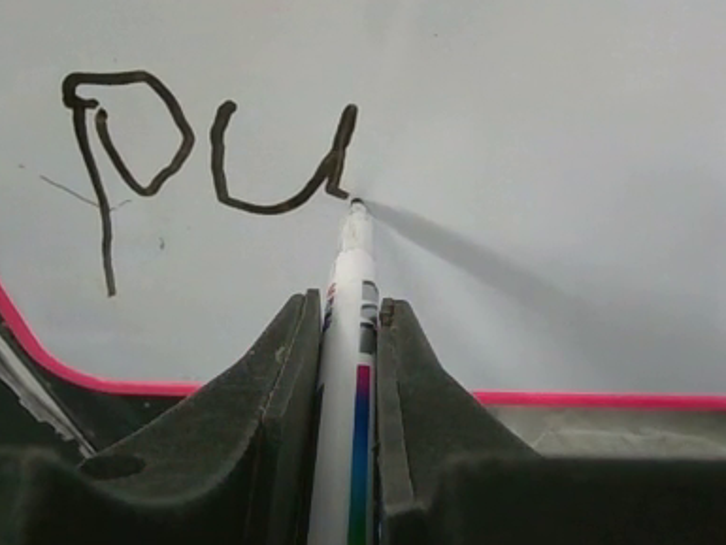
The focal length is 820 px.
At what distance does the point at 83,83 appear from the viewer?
0.184 meters

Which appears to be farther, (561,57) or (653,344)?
(653,344)

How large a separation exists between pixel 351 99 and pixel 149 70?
45 mm

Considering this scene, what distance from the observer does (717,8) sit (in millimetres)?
150

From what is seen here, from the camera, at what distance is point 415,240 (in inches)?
8.09

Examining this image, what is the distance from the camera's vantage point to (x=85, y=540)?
43 mm

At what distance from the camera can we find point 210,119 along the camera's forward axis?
0.612 ft

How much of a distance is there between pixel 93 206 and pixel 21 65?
43 millimetres

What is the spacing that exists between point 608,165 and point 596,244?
0.025 m

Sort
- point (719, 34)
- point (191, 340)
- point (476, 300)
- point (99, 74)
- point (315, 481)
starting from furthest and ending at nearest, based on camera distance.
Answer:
point (191, 340), point (476, 300), point (99, 74), point (719, 34), point (315, 481)

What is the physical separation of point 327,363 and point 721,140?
0.101 meters

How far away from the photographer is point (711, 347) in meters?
0.220

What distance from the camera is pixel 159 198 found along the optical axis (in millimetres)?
208

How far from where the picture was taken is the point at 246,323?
0.239m

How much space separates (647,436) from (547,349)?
0.198ft

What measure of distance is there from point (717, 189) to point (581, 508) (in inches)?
6.56

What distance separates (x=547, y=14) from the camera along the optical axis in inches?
6.12

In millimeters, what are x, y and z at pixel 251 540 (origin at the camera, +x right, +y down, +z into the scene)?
(-10, 23, 73)

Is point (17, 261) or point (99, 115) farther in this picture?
point (17, 261)

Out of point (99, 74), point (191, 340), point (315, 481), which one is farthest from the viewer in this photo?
point (191, 340)

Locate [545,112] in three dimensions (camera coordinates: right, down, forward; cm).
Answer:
(3.9, -3.4, 17.3)

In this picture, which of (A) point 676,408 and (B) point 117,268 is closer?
(B) point 117,268

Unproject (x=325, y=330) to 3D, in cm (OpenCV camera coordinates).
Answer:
(-0.6, 1.0, 14.1)
